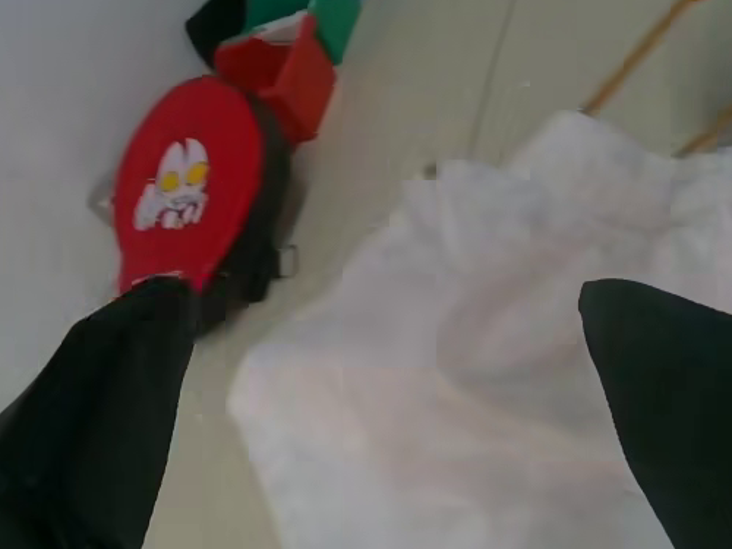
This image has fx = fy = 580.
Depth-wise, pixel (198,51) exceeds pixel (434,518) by 0.36 metres.
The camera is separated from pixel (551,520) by 0.31 metres.
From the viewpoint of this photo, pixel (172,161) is 0.52 metres away.
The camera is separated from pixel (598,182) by 0.37 metres.
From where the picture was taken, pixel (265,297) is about 0.51 metres away.
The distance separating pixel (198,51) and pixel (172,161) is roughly 0.25 metres.
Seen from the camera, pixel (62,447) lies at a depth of 0.06 metres.
